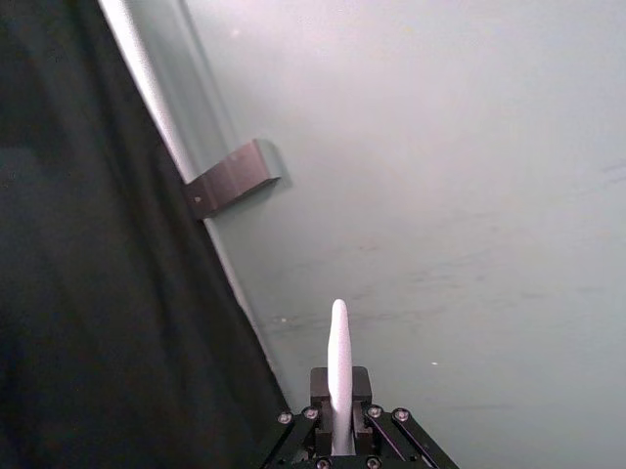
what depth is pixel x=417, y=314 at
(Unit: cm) Approximately 69.9 centimeters.
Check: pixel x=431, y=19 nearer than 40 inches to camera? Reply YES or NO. YES.
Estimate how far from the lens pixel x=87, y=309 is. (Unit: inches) Approximately 31.6 inches.
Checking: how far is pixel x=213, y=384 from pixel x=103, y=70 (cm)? Approximately 77.8 centimeters.
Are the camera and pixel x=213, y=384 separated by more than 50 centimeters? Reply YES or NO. YES.
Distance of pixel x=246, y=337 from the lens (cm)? Approximately 91.7 centimeters.
